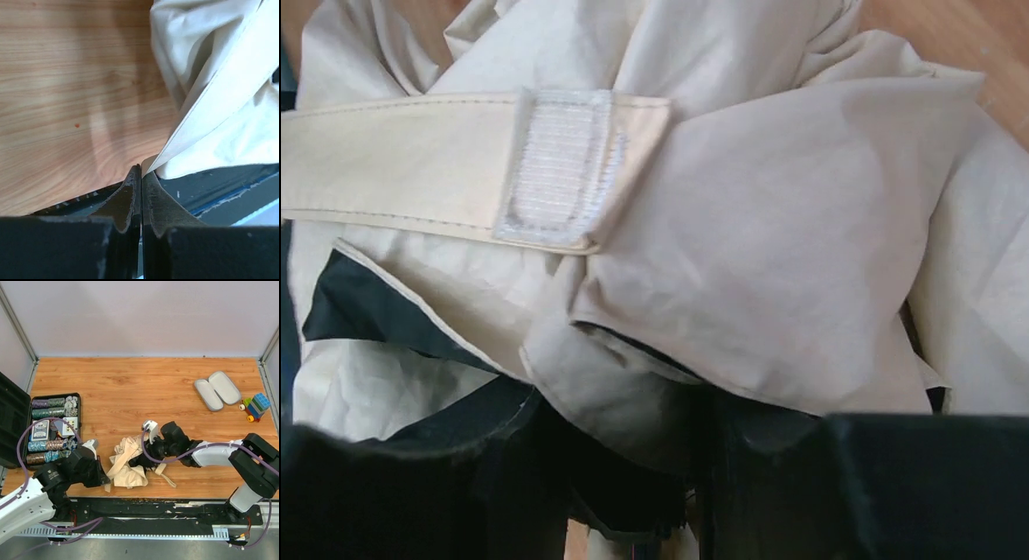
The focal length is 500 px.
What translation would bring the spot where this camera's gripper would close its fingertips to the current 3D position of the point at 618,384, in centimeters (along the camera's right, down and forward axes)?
(-0.1, 0.1, -6.3)

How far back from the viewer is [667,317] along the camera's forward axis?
8.6 centimetres

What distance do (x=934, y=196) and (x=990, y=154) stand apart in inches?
0.79

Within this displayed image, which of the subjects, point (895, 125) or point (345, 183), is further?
point (345, 183)

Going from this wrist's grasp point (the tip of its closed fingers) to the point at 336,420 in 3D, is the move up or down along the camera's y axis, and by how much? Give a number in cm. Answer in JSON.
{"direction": "down", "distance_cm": 2.2}

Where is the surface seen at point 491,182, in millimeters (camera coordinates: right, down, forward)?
(-32, -19, 99)

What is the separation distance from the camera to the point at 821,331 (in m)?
0.088

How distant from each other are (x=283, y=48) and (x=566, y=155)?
282 mm

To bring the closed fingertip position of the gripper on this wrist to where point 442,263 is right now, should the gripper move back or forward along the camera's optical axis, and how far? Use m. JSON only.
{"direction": "back", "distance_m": 0.043}

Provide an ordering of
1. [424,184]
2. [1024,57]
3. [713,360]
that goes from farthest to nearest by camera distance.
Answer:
[1024,57] → [424,184] → [713,360]

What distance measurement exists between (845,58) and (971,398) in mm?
84

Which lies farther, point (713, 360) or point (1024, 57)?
point (1024, 57)

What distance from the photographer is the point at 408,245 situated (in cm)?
11.1

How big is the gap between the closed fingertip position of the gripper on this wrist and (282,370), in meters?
0.218

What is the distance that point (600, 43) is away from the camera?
97 mm

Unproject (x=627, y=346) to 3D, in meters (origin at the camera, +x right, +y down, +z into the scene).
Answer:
(-0.005, 0.012, 0.087)

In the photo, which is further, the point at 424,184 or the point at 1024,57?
the point at 1024,57

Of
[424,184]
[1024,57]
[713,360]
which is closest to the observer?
[713,360]

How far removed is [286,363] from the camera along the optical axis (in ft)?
0.844

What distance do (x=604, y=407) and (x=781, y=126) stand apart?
5.9 cm

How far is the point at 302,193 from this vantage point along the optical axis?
5.15 inches

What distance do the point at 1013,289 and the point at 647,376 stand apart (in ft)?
0.292

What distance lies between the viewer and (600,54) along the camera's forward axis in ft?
0.318

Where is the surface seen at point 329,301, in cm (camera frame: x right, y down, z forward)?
(-7.9, 0.5, 12.1)

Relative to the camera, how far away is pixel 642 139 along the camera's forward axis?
0.088 meters

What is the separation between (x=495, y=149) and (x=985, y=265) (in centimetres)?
11.2

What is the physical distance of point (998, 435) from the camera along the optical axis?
0.030 meters
